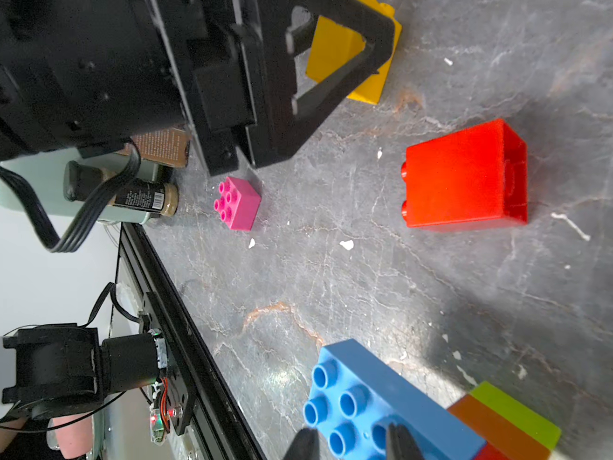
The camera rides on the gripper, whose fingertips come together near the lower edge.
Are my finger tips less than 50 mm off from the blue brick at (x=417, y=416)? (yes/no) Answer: Yes
